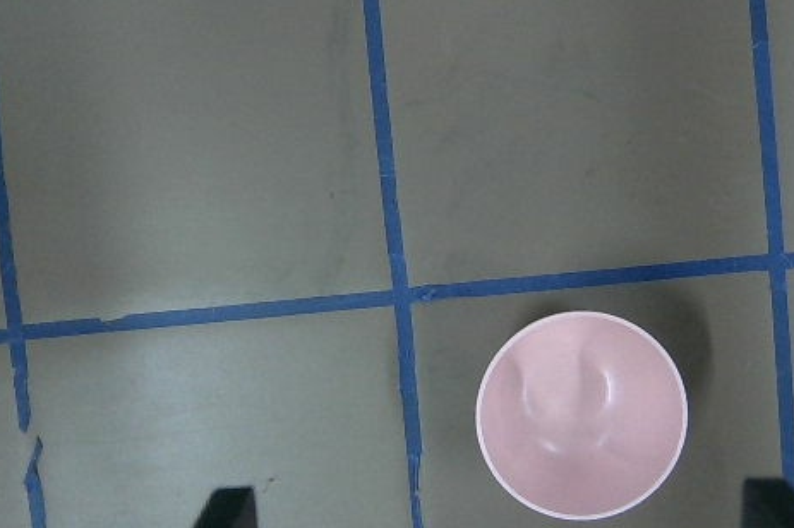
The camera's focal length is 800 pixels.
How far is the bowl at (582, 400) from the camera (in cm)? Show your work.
Real span ≈ 12.0 cm
Opposite edges: (475, 416), (686, 416)
Span in pixels = 686 - 475 = 211 px
Distance from the camera = focal length × real span / span in pixels = 800 × 12.0 / 211 = 45.5 cm
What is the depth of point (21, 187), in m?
0.493
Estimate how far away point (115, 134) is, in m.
0.491
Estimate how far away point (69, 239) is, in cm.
49.5
